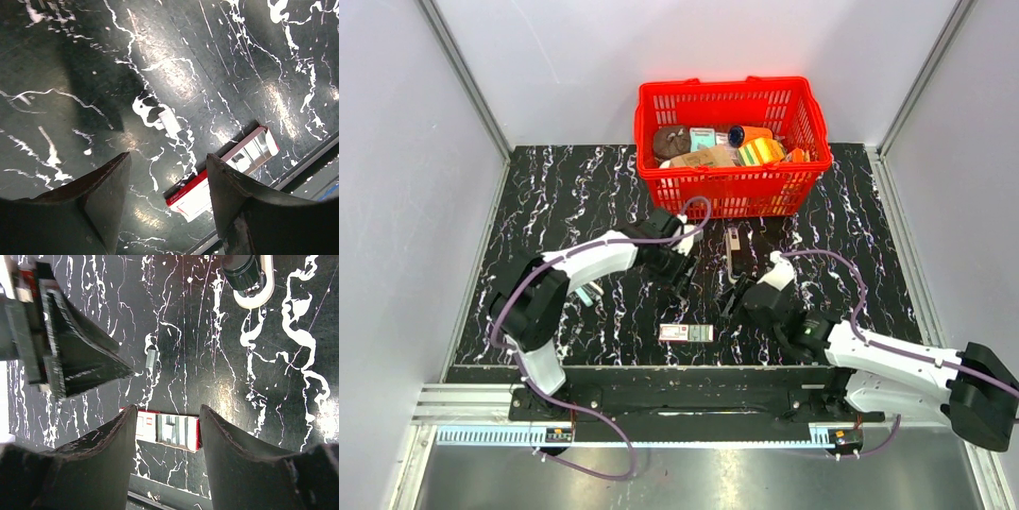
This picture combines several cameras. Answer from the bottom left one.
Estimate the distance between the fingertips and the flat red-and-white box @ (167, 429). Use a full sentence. The flat red-and-white box @ (167, 429) lies roughly 118 mm from the fingertips.
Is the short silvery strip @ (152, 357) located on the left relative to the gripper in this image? Yes.
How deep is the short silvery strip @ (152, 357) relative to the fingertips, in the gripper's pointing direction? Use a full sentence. Along the tool axis, the short silvery strip @ (152, 357) sits beyond the tool tip by 128 mm.
